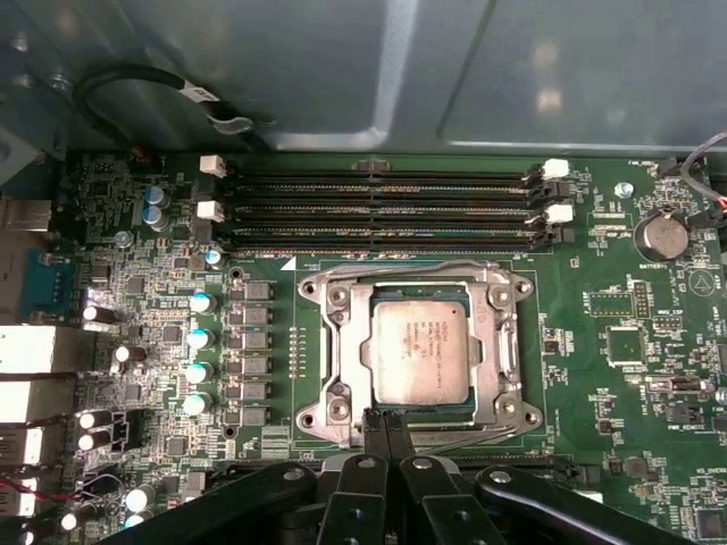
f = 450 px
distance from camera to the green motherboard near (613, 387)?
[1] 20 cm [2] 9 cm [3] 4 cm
1
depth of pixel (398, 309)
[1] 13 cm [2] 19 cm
2
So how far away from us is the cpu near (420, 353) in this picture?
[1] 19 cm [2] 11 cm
1
